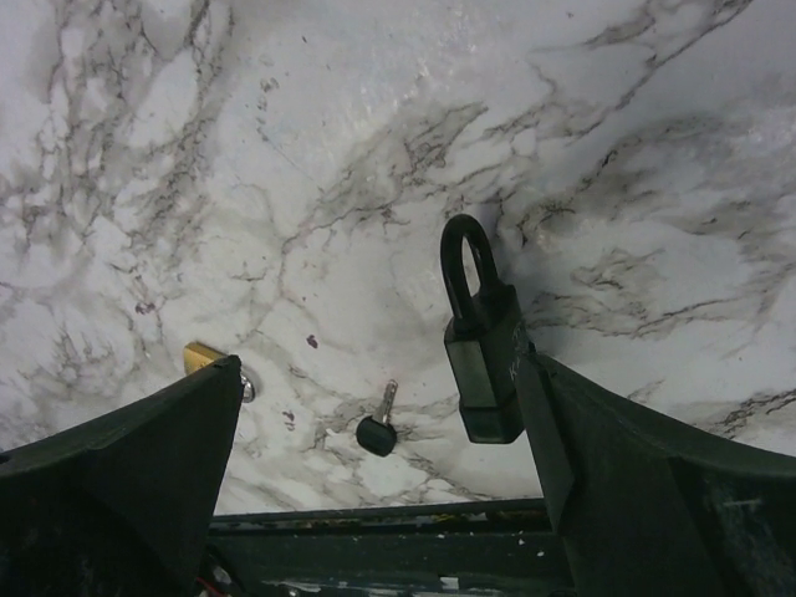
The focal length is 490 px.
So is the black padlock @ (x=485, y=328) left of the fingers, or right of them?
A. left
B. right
B.
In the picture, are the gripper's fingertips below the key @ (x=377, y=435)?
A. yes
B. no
B.
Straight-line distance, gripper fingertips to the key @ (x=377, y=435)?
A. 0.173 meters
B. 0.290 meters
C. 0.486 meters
A.
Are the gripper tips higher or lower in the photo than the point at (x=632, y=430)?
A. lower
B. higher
B.
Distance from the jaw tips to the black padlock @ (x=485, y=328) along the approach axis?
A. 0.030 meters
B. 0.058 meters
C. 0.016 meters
A.
